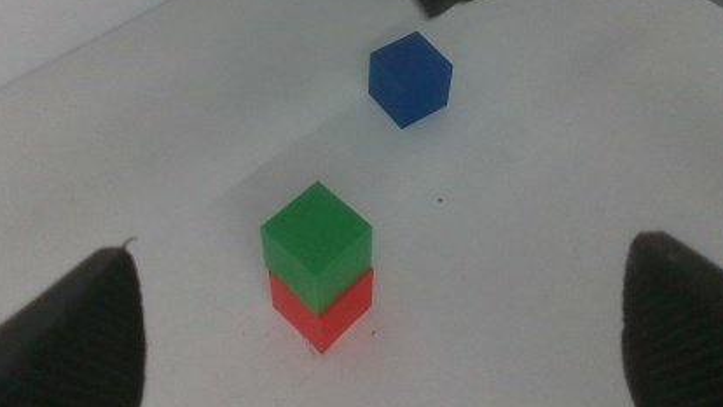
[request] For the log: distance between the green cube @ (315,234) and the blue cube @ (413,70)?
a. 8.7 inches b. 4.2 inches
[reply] a. 8.7 inches
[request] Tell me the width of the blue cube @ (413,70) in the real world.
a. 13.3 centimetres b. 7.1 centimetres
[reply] b. 7.1 centimetres
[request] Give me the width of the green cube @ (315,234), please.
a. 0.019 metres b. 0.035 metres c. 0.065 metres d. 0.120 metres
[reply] c. 0.065 metres
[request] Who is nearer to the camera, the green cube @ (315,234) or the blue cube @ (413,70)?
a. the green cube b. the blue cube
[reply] a. the green cube
